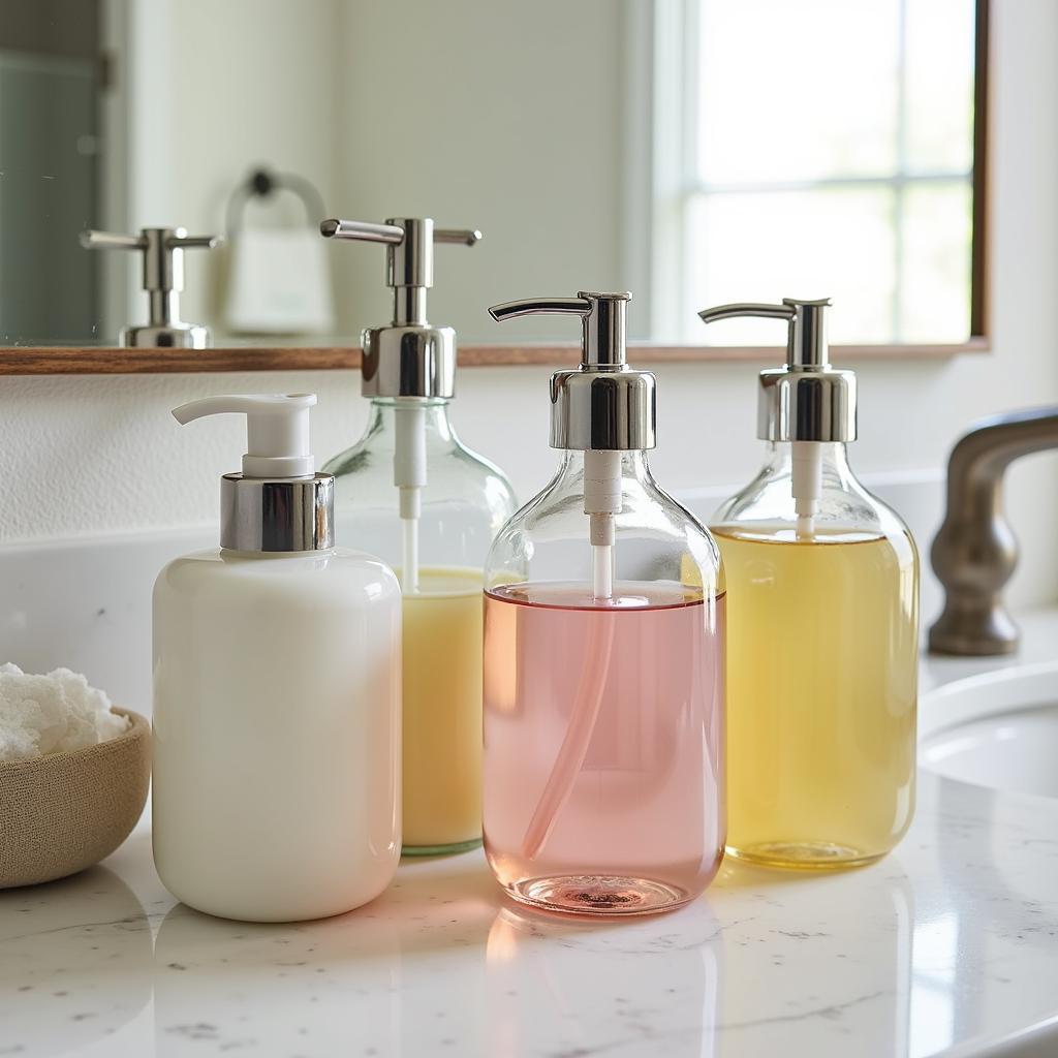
How far is the glass bottle with yellow liquid near (427, 535) from me, looking through this camera?
[1] 113.7 cm [2] 53.9 cm [3] 78.3 cm [4] 165.1 cm
=> 3
Estimate the camera's range to the yellow liquid soap near (820, 695).
[1] 75.1 cm [2] 36.3 cm
=> 1
Tell me how long the yellow liquid soap near (820, 695) is, end to end.
[1] 11.2 cm [2] 7.1 cm
=> 1
How wide must the gripper open to fit around the clear glass bottle with pink liquid near (602, 657)?
[1] 15.1 cm [2] 7.3 cm
=> 2
the white plastic pump bottle near (276, 694) how wide
[1] 10.8 cm [2] 7.3 cm
=> 2
